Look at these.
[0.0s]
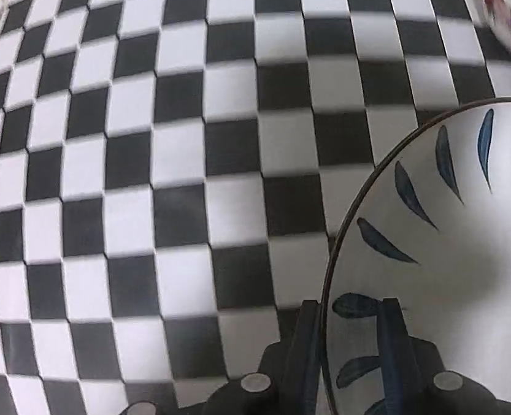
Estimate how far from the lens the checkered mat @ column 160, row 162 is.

0.230 m

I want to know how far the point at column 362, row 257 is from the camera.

0.112 m

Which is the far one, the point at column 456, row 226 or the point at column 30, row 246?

The point at column 30, row 246

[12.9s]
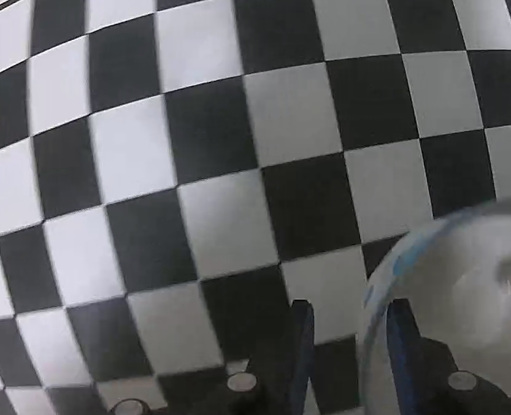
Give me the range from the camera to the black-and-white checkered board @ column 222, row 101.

0.146 m

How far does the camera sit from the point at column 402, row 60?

0.142 m

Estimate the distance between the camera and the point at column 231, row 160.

0.148 m

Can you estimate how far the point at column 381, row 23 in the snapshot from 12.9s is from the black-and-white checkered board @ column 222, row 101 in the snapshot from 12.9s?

0.075 m

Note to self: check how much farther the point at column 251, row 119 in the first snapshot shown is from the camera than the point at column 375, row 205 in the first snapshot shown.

0.120 m

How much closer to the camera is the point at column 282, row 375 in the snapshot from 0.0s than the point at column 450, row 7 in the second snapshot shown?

0.056 m

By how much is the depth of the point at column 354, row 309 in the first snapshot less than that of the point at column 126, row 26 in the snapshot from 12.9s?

0.033 m

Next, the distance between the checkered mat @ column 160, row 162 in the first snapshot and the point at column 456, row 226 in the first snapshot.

0.175 m

